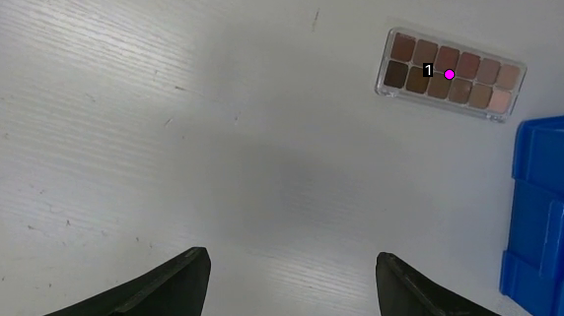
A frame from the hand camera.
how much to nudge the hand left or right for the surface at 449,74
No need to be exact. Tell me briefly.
That's 124 mm to the right.
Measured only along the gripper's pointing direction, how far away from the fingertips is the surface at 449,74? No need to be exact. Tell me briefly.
Approximately 214 mm.
